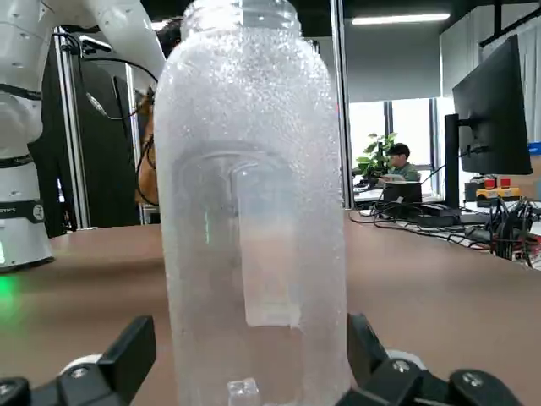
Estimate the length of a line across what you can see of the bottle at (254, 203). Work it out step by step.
Real size ≈ 7.9 cm
Endpoints: (160, 209), (340, 198)
Size in pixels = √((340 - 160)² + (209 - 198)²) = 180 px
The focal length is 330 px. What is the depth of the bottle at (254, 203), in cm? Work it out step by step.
Depth = focal length · real size / size in pixels = 330 · 7.9 / 180 = 14.5 cm
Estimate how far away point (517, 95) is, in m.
0.730
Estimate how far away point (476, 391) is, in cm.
8.7
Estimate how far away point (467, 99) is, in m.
1.001
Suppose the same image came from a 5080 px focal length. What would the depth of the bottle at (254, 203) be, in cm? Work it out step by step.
Depth = focal length · real size / size in pixels = 5080 · 7.9 / 180 = 223.0 cm
